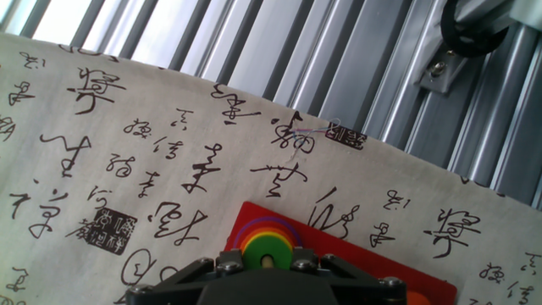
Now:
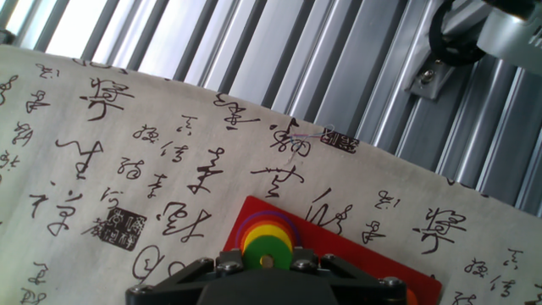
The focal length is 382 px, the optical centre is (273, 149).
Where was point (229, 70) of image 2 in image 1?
[228, 62]
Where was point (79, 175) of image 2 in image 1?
[64, 173]
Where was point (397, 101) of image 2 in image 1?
[406, 95]
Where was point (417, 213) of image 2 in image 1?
[428, 214]
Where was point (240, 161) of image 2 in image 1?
[239, 158]
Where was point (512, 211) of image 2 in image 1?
[530, 212]
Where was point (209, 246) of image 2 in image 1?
[205, 250]
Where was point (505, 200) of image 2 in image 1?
[522, 200]
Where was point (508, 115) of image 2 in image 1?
[522, 111]
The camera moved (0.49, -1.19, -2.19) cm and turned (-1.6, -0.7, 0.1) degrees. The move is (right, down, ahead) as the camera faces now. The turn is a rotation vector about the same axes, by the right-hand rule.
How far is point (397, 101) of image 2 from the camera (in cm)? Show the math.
Match in image 1: (406, 95)
Lens distortion: small
Corrected for the turn = (406, 95) rotated by (1.6, 0.7, -0.1) degrees = (412, 84)
Shift in y = 84 − 101 = -17 px
Pixels from centre = 84 − 149 = -65 px
Depth = (focal length × move down − pixels from centre × move ahead) / shift = (382 × (-1.19) − (-65) × (-2.19)) / (-17) = (-454.58 − 142.35) / (-17) = -596.93 / (-17) = 35.1 cm
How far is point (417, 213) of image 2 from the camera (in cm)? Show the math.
Match in image 1: (428, 214)
Lens distortion: small
Corrected for the turn = (428, 214) rotated by (1.6, 0.7, -0.1) degrees = (433, 203)
Shift in x = 433 − 417 = 16 px
Pixels from centre = 433 − 273 = 160 px
Depth = (focal length × move right − pixels from centre × move ahead) / shift = (382 × 0.49 − 160 × (-2.19)) / 16 = (187.18 − (-350.4)) / 16 = 537.58 / 16 = 33.6 cm
